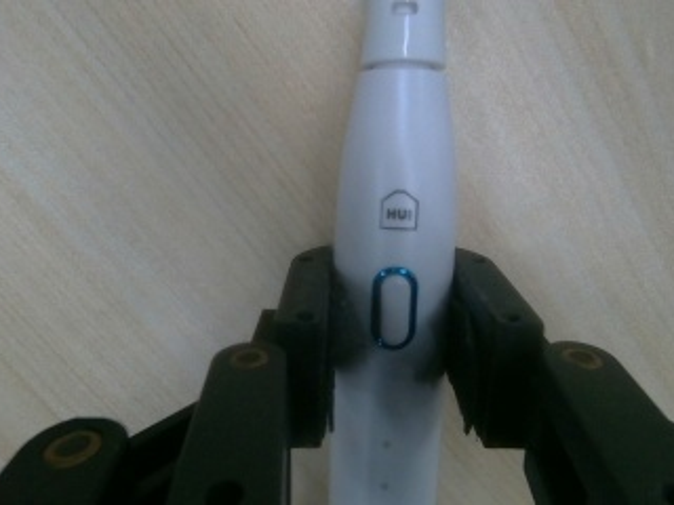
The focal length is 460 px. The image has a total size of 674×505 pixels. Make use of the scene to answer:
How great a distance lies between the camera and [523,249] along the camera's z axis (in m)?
0.113

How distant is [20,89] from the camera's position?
102 mm

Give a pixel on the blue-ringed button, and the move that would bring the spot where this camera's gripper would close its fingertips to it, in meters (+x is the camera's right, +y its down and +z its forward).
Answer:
(394, 308), offset (0.000, 0.004, -0.029)

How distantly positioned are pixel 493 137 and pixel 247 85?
2.26 inches

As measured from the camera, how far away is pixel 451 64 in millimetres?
101

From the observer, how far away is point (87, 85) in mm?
102

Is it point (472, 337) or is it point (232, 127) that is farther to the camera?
point (232, 127)

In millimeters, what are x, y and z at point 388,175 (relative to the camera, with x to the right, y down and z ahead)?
(9, -13, 80)

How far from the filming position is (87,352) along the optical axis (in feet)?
0.392

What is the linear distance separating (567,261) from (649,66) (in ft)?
0.157

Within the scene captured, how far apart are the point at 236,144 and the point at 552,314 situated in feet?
0.296

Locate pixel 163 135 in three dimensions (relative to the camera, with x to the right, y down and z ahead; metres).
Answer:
(-0.040, -0.027, 0.105)

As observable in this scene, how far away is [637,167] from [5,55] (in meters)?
0.146

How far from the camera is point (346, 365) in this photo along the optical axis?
0.291 feet

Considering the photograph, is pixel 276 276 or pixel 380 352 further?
pixel 276 276

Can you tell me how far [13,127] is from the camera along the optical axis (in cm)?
10.4

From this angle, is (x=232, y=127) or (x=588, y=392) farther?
(x=232, y=127)

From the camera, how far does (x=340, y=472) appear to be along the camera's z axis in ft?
0.309
